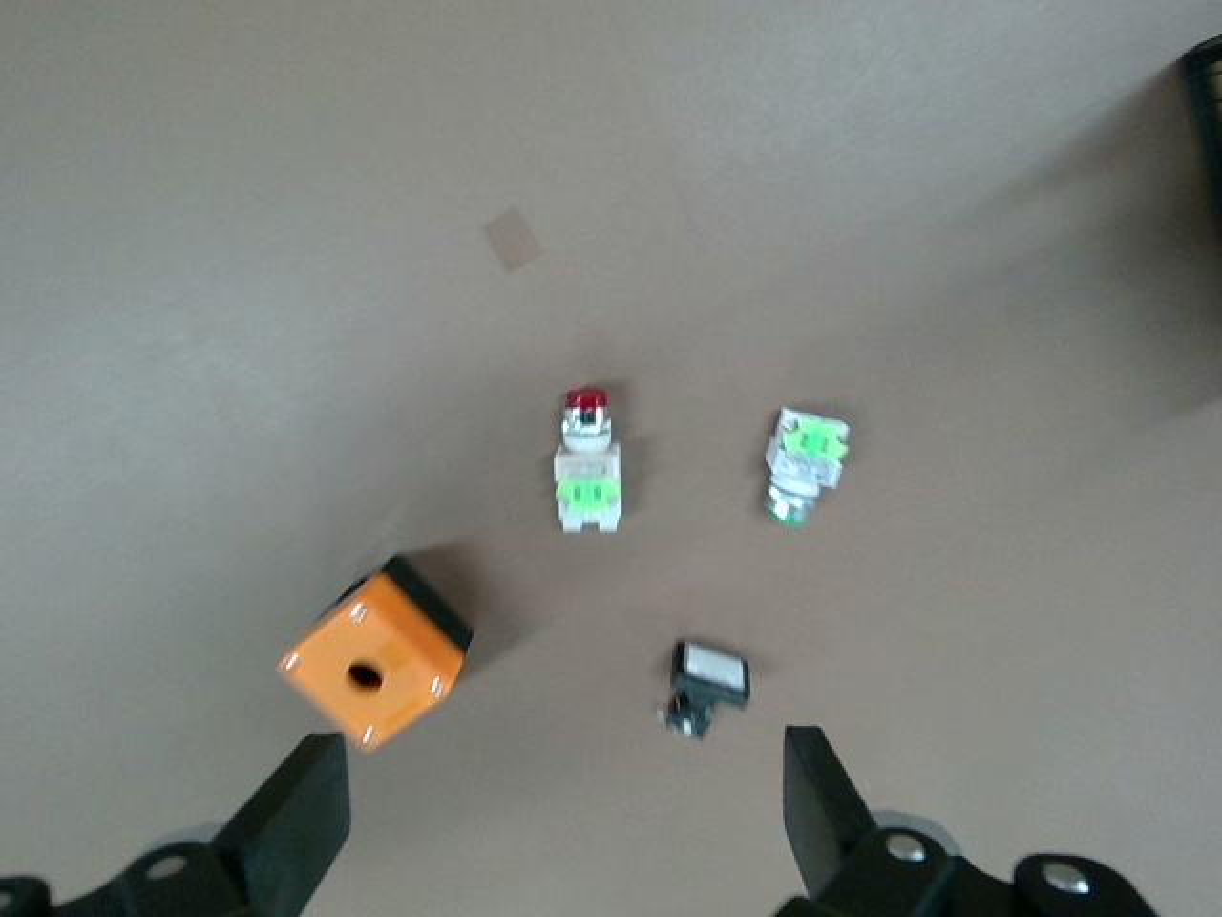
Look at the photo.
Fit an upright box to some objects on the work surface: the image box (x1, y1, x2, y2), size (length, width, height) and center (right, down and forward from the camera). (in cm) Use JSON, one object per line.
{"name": "black object", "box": [661, 642, 750, 737], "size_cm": [6.3, 4.9, 3.3], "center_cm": [5.7, 15.4, 47.9]}

